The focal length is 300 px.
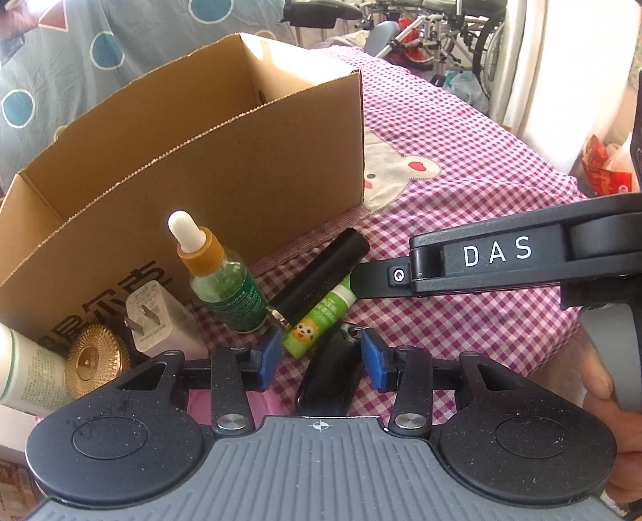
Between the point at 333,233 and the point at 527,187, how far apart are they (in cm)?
17.8

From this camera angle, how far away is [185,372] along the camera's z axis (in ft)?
0.29

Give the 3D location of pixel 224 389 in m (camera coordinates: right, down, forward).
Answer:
(-0.027, 0.035, 0.075)

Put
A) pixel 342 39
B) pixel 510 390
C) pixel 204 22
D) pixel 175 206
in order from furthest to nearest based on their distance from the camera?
pixel 342 39
pixel 204 22
pixel 175 206
pixel 510 390

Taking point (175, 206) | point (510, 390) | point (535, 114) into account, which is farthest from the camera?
point (535, 114)

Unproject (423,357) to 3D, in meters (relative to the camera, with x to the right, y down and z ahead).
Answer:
(0.034, 0.031, 0.093)

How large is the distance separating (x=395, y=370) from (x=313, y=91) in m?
0.13

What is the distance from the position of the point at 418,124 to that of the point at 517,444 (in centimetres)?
30.8

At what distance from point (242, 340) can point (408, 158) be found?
0.678 ft

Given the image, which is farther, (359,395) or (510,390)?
(359,395)

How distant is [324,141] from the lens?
0.533ft

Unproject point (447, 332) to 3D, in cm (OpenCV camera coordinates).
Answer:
(7.5, 4.1, 16.7)

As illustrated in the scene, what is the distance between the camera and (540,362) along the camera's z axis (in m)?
0.15

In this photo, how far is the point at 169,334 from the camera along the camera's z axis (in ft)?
0.46

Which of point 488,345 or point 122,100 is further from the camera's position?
point 122,100

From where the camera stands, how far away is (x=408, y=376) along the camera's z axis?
8.2 cm

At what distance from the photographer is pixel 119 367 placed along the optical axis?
0.14 metres

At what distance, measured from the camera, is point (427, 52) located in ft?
4.20

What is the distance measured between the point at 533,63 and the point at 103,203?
1178mm

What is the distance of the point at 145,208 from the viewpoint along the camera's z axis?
0.422ft

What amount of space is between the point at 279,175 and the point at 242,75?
20.3cm

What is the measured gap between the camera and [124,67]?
2.985ft

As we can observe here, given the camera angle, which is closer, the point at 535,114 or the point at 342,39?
the point at 535,114
